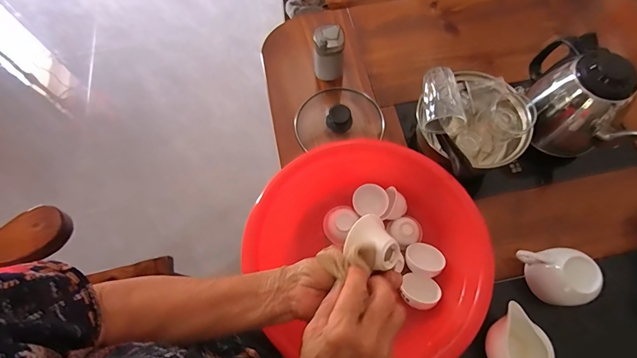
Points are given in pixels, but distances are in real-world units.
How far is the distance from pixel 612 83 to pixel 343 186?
0.387 m

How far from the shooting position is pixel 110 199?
137.1 centimetres

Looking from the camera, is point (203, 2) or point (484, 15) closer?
point (484, 15)

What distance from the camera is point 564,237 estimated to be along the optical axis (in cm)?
53.0

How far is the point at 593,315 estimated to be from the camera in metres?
0.495

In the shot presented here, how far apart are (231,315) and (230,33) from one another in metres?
1.634

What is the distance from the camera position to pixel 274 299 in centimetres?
34.4

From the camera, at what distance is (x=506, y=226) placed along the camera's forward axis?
0.539 metres

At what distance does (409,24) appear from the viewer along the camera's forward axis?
709mm

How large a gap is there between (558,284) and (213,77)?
1.509 metres

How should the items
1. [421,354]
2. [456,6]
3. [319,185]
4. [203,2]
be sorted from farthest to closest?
[203,2] → [456,6] → [319,185] → [421,354]

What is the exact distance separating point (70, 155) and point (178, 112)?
1.784 ft

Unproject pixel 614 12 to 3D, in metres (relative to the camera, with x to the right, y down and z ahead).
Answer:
(0.593, -0.334, 0.704)

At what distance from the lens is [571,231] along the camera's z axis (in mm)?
534

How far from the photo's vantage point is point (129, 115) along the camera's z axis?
1623 millimetres

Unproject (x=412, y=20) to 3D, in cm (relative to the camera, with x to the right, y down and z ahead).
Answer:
(19.1, -32.3, 71.2)

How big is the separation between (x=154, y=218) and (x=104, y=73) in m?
0.827

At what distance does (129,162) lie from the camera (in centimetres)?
148.3

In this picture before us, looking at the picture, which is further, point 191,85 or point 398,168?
point 191,85

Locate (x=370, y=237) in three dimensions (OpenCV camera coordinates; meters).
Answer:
(0.052, 0.058, 0.349)

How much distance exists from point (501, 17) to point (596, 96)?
29.4cm

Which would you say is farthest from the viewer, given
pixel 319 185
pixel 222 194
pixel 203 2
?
pixel 203 2

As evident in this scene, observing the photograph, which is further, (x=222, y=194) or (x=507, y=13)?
(x=222, y=194)
